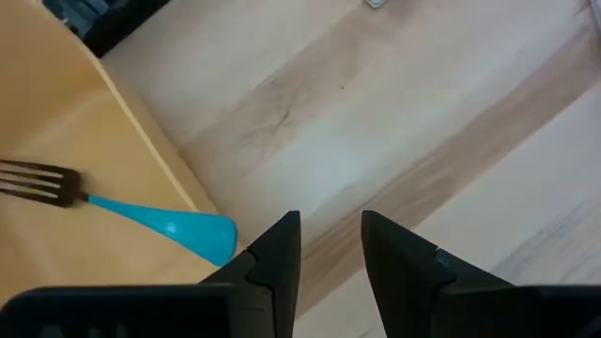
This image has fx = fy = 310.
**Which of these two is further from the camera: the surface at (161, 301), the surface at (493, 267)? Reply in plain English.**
Seen from the camera, of the surface at (161, 301) and the surface at (493, 267) the further one is the surface at (493, 267).

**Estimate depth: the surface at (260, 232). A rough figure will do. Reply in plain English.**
The distance from the camera to the surface at (260, 232) comes out to 7 inches.

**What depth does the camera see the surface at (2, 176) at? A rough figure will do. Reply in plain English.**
The surface at (2, 176) appears at a camera distance of 8 inches.

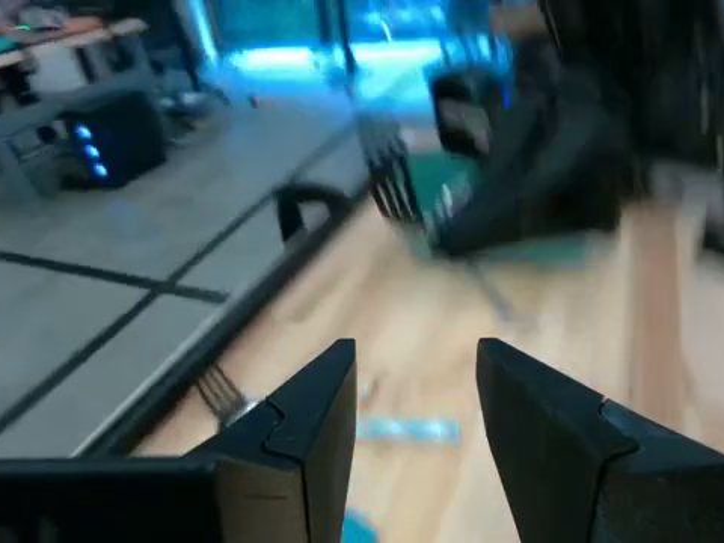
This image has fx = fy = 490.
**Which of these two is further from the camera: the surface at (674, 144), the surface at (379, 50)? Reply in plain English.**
Seen from the camera, of the surface at (674, 144) and the surface at (379, 50) the further one is the surface at (379, 50).

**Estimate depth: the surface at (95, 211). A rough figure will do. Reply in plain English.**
The distance from the camera to the surface at (95, 211) comes out to 110 inches.

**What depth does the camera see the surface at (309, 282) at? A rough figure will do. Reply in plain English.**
The surface at (309, 282) appears at a camera distance of 20 inches.

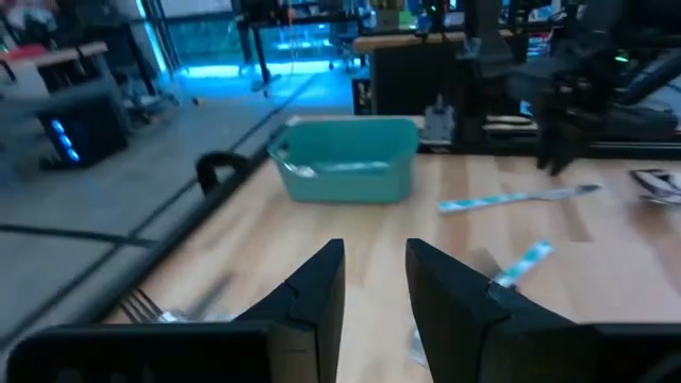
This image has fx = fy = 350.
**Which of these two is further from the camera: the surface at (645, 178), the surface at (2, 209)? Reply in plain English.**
Seen from the camera, of the surface at (645, 178) and the surface at (2, 209) the further one is the surface at (2, 209).

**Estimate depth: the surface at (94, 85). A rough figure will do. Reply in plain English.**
The distance from the camera to the surface at (94, 85) comes out to 113 inches.

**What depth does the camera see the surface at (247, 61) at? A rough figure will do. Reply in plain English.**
The surface at (247, 61) appears at a camera distance of 175 inches.

